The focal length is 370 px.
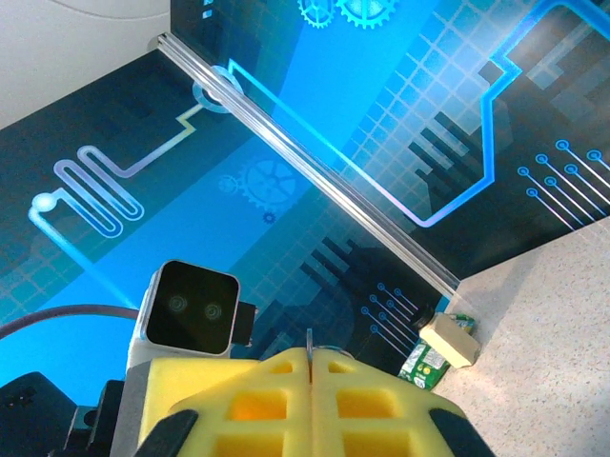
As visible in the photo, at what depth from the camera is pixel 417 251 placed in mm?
888

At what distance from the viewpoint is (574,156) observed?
1.815ft

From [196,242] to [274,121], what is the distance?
36.5 centimetres

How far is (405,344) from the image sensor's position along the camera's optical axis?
2.702ft

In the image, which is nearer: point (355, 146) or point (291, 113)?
point (355, 146)

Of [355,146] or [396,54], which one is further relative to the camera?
[355,146]

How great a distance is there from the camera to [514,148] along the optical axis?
60.3 cm

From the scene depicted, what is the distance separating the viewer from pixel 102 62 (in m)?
0.911

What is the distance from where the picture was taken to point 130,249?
0.726 metres

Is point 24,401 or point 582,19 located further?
point 582,19

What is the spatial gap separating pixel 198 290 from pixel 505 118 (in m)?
0.578

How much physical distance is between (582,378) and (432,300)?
501mm

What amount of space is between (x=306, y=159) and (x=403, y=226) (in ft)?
0.932

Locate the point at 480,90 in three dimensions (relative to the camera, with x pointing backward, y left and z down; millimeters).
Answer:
(-578, -272, -221)

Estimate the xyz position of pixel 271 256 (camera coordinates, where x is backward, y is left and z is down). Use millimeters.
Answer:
(-810, 76, 52)

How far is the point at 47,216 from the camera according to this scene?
702 mm

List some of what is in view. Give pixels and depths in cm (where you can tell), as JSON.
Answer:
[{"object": "key", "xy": [310, 337]}, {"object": "small bottle", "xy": [448, 339], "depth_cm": 56.9}]

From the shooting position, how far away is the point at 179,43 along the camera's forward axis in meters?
0.931
